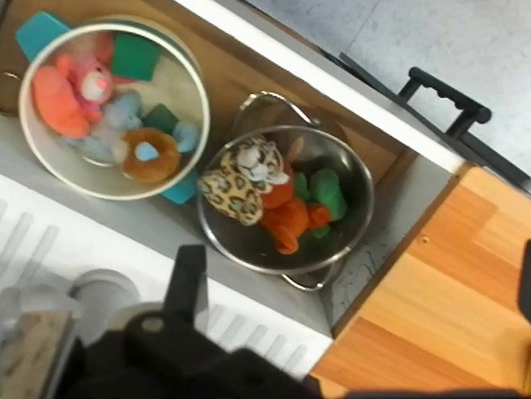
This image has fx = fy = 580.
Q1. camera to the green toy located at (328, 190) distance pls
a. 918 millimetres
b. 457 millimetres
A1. b. 457 millimetres

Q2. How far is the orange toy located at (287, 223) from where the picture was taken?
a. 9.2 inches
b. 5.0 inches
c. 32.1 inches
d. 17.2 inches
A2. d. 17.2 inches

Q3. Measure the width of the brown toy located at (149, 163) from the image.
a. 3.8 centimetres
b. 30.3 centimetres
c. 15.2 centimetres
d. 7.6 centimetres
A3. a. 3.8 centimetres

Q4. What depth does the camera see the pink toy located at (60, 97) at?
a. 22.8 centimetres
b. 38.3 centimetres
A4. b. 38.3 centimetres

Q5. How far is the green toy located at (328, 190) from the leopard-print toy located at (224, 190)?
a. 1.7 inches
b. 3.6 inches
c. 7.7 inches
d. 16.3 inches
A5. b. 3.6 inches

